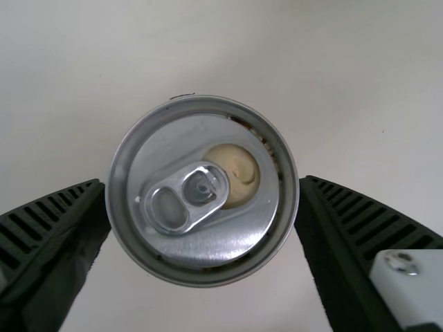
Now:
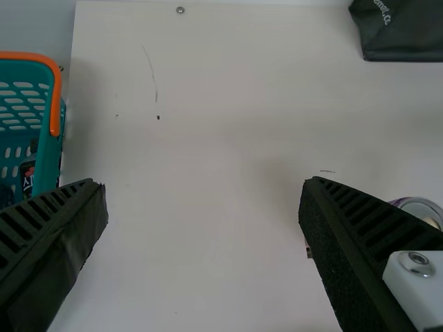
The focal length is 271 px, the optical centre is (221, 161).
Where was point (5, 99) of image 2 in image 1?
out of view
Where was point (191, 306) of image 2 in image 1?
out of view
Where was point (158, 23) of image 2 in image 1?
out of view
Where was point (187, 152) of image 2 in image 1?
out of view
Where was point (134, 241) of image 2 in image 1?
out of view
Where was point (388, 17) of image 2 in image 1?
out of view
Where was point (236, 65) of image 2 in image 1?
out of view
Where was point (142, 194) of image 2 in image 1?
out of view
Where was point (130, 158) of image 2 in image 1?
out of view
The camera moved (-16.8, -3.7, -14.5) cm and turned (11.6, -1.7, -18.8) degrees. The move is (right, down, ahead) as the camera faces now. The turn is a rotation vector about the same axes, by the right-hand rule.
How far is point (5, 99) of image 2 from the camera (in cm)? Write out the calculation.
In image 1: out of view, so can't triangulate
Estimated depth ≈ 41.1 cm
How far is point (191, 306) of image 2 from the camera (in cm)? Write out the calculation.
In image 1: out of view, so can't triangulate
Estimated depth ≈ 31.6 cm
